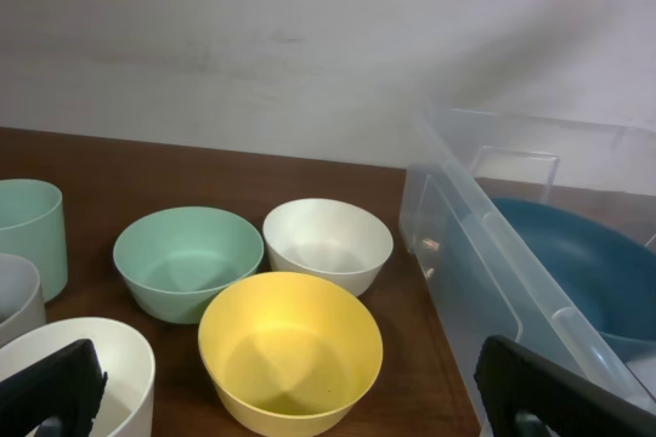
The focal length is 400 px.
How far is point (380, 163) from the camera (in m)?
0.622
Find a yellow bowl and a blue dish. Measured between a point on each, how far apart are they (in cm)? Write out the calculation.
Yellow bowl: at (288, 331), depth: about 30.7 cm
Blue dish: at (621, 283), depth: about 36.0 cm
Difference in the image plane: about 30.8 cm
Depth difference = 36.0 - 30.7 = 5.3 cm
Distance = sqrt(difference in the image plane^2 + depth difference^2) = sqrt(30.8^2 + 5.3^2) = 31.3 cm
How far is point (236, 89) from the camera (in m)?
0.571
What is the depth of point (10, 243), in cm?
27.0
